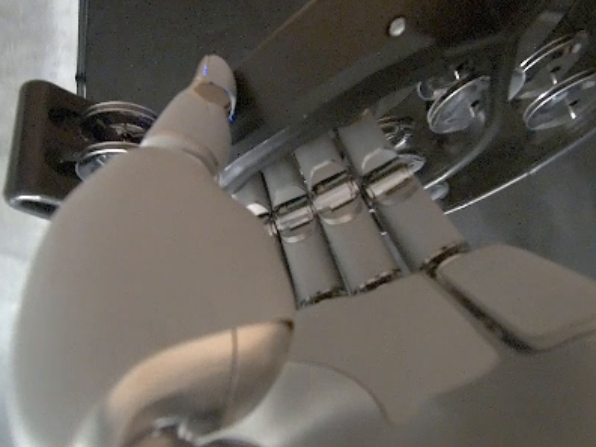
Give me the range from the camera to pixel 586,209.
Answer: 43.3cm
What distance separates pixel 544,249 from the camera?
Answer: 45.8cm
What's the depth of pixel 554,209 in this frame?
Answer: 44.7cm
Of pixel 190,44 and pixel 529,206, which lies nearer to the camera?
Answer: Pixel 529,206
